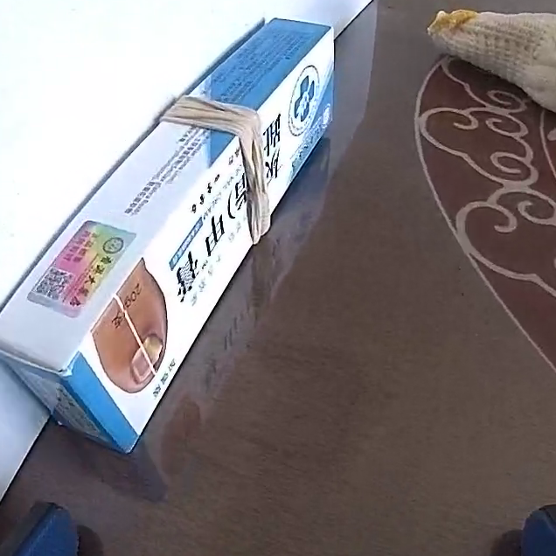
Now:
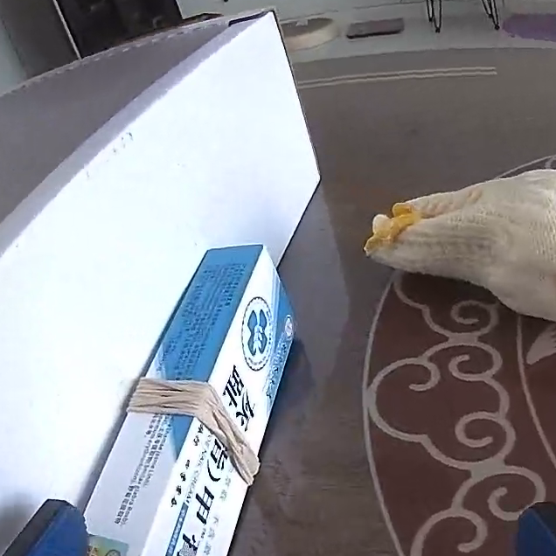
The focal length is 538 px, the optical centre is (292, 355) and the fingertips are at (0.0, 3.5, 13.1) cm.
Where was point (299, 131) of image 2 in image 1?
out of view
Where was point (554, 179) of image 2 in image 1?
out of view
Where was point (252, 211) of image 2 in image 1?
out of view
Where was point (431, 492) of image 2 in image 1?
[471, 188]
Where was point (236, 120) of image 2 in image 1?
out of view
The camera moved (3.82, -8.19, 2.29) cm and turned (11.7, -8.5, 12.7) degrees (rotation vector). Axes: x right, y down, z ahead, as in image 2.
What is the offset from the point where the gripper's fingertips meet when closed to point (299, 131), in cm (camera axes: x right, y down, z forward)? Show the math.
Match in image 1: out of view, so can't triangulate
Estimated depth ≈ 27.8 cm
Right of the camera ≈ 0.4 cm
Down from the camera ≈ -12.3 cm
From the fingertips = (right, down, depth) − fingertips = (0.4, -12.3, 27.8) − (0.0, 3.5, 13.1) = (0.4, -15.8, 14.7) cm
Would closing now pinch that exact spot? no
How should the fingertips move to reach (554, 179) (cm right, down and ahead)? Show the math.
Match in image 1: out of view, so can't triangulate
Estimated depth ≈ 18.1 cm
Right of the camera ≈ 10.0 cm
Down from the camera ≈ -6.7 cm
From the fingertips = (right, down, depth) − fingertips = (10.0, -6.7, 18.1) − (0.0, 3.5, 13.1) = (10.0, -10.2, 5.0) cm
Would closing now pinch that exact spot? no
